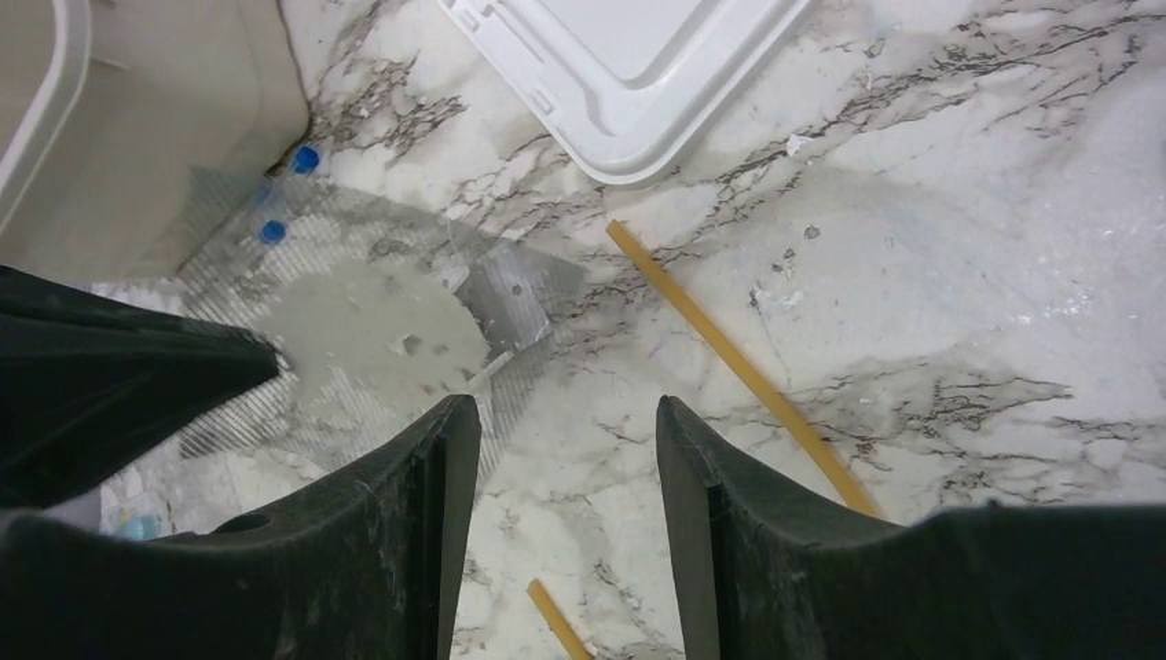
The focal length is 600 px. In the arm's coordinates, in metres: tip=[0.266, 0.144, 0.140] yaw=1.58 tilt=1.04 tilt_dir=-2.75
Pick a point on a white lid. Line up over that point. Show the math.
White lid: pixel (620, 68)
Where the gripper would land: (736, 389)
Gap right in the image ≈ -0.042 m
Gap up in the image ≈ 0.144 m
Image right, in the arm's axes = (cos(yaw), sin(yaw)) = (cos(1.58), sin(1.58)) = (-0.009, 1.000)
Image up, in the arm's axes = (-sin(yaw), cos(yaw)) = (-1.000, -0.009)
Move = gap right × image right + gap up × image up = -0.042 × (-0.009, 1.000) + 0.144 × (-1.000, -0.009) = (-0.144, -0.043) m
Goal = tip + move = (0.266, 0.144) + (-0.144, -0.043) = (0.122, 0.101) m
Length of the move = √((-0.144)² + (-0.043)²) = 0.150 m
Lined up to begin with (within 0.02 m)? 0.150 ≥ 0.02, so no
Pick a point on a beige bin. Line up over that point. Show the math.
Beige bin: pixel (156, 109)
Where the gripper would land: (736, 389)
Gap right in the image ≈ -0.295 m
Gap up in the image ≈ 0.159 m
Image right, in the arm's axes = (cos(yaw), sin(yaw)) = (cos(1.58), sin(1.58)) = (-0.009, 1.000)
Image up, in the arm's axes = (-sin(yaw), cos(yaw)) = (-1.000, -0.009)
Move = gap right × image right + gap up × image up = -0.295 × (-0.009, 1.000) + 0.159 × (-1.000, -0.009) = (-0.156, -0.296) m
Goal = tip + move = (0.266, 0.144) + (-0.156, -0.296) = (0.110, -0.152) m
Length of the move = √((-0.156)² + (-0.296)²) = 0.335 m
Lined up to begin with (within 0.02 m)? 0.335 ≥ 0.02, so no
